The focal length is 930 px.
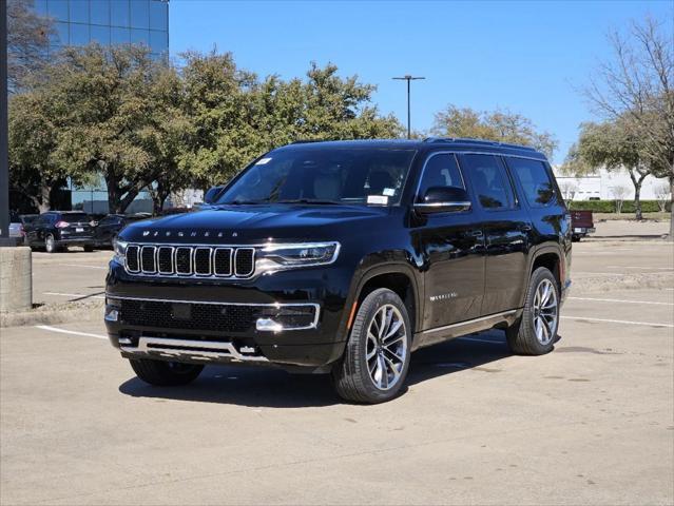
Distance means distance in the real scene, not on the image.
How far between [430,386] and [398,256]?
1.34 m

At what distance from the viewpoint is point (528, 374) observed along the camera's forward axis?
8227 millimetres

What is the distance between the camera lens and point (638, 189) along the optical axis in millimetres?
76562

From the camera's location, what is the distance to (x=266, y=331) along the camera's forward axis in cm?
627

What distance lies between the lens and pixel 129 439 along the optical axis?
5.97 meters

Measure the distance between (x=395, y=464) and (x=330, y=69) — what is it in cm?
4320

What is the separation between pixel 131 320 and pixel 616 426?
3.47 metres

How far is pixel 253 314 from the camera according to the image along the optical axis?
630 cm

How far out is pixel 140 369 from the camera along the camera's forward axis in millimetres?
7484

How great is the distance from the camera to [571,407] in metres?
6.88

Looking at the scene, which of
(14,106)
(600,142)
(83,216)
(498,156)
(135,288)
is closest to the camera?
(135,288)

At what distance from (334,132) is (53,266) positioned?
22287 millimetres

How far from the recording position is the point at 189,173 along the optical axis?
44.3m

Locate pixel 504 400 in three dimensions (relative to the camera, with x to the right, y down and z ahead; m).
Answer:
(1.28, 1.12, 7.13)

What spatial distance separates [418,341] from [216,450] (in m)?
2.20

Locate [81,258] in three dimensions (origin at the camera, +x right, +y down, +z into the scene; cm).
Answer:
(-784, 18, 2866)

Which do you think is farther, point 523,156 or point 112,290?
point 523,156

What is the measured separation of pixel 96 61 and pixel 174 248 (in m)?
36.9

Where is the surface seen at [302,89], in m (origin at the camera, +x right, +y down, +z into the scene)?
(-1.72, -8.10, 46.06)

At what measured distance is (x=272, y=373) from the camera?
324 inches

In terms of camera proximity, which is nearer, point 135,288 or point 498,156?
point 135,288

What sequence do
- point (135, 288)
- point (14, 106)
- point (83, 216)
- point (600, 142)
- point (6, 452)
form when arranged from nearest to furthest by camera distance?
point (6, 452)
point (135, 288)
point (83, 216)
point (14, 106)
point (600, 142)
